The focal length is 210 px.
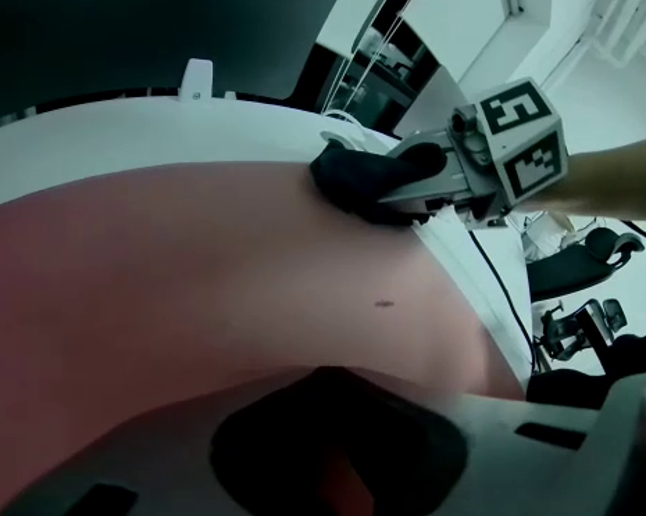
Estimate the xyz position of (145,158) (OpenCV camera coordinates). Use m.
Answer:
(-0.146, -0.084, 0.136)

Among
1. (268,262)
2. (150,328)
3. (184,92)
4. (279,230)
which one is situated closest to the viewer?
(150,328)

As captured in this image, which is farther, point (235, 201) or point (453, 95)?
point (453, 95)

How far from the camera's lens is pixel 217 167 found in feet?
0.542

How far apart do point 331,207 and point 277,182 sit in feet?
0.183

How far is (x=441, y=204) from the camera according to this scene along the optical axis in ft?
0.624

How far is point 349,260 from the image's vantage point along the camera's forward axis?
166 millimetres

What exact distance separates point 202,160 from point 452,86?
696 millimetres

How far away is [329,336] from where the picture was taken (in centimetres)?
11.9

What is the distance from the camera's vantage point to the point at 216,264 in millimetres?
115

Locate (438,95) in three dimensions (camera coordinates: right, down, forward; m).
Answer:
(0.322, -0.466, 0.469)

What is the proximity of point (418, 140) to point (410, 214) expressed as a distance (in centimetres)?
8.3

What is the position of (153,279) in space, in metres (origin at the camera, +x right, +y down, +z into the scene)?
(-0.089, 0.010, 0.093)

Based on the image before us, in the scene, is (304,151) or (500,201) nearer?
(500,201)

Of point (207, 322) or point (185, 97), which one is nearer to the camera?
point (207, 322)

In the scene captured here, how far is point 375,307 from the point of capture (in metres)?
0.148

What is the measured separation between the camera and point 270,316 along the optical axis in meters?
0.111

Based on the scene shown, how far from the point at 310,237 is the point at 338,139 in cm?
26.5

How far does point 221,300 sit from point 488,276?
37.7cm

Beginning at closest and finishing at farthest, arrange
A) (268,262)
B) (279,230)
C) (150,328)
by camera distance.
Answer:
(150,328) → (268,262) → (279,230)

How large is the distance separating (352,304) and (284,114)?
336 mm

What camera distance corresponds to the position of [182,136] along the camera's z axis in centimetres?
17.2

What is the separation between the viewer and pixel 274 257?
0.136m
